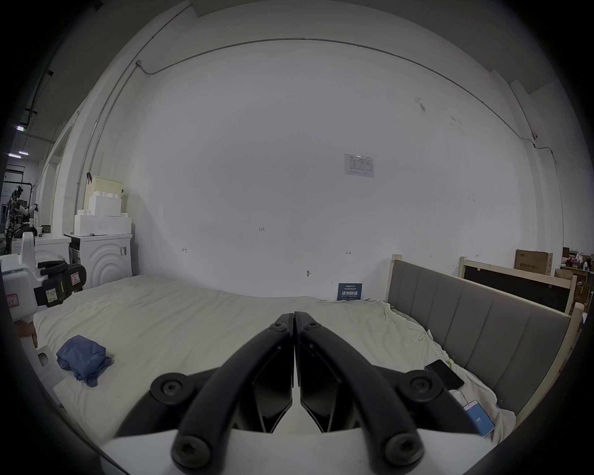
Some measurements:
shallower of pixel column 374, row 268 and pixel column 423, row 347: Pixel column 423, row 347
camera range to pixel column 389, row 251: 1180 mm
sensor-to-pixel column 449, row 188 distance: 1141 mm
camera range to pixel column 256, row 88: 1161 mm
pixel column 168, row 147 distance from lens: 1202 mm
